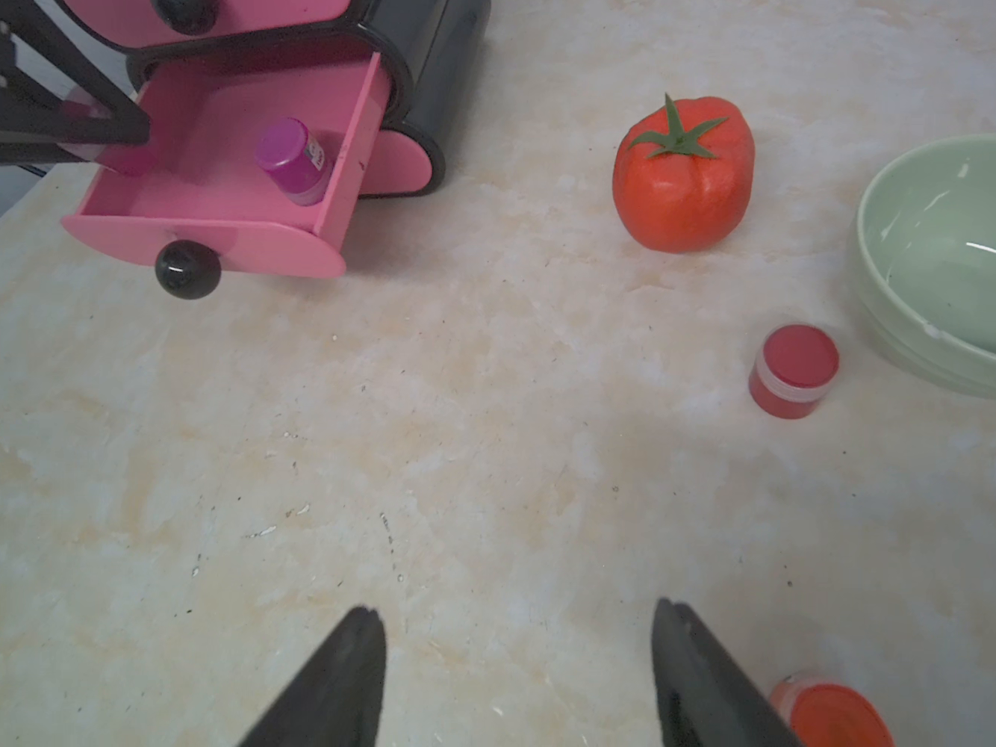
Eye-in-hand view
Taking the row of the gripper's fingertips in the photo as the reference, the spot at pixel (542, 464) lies above it.
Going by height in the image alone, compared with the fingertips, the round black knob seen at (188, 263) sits higher.
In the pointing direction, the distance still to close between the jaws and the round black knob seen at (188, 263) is 18.7 cm.
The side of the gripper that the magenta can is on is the left.
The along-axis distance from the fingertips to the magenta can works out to 21.0 cm.
